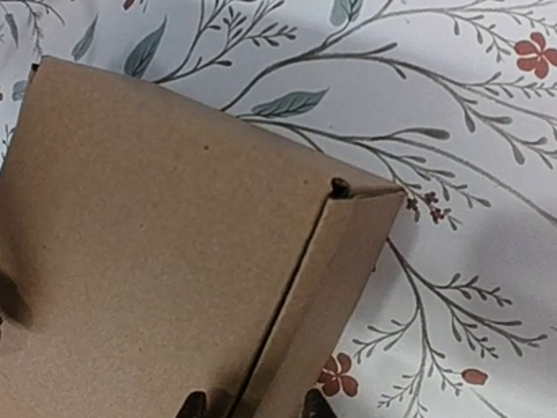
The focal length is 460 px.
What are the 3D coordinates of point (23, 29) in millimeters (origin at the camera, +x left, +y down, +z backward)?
(155, -108, -236)

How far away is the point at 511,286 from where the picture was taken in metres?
0.127

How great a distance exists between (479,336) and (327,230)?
0.249 feet

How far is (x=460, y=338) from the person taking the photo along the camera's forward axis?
134 millimetres

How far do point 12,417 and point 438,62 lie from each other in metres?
0.184

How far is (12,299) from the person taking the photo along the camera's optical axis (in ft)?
0.417

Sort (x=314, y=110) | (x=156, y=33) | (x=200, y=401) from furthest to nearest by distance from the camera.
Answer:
(x=156, y=33) → (x=314, y=110) → (x=200, y=401)

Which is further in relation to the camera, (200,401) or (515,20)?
(515,20)

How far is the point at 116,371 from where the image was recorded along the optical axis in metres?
0.111

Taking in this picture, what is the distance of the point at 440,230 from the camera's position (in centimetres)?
13.6

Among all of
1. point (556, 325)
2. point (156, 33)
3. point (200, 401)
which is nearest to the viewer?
point (200, 401)

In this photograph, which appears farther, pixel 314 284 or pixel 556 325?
pixel 556 325

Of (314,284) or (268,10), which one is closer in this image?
(314,284)

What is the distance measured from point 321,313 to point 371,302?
0.152ft

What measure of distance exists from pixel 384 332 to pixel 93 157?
0.104 meters

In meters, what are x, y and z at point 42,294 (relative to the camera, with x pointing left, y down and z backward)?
(0.068, 0.026, -0.121)

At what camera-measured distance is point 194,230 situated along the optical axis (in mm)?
101

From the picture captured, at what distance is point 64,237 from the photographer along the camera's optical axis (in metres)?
0.117

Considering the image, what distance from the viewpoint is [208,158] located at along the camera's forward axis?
100mm

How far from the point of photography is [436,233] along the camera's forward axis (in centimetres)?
13.7

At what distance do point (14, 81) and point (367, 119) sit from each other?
0.217 meters

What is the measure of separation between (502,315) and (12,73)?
0.282 m

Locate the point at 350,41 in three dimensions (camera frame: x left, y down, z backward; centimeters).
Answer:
(-2.5, -5.5, -14.6)
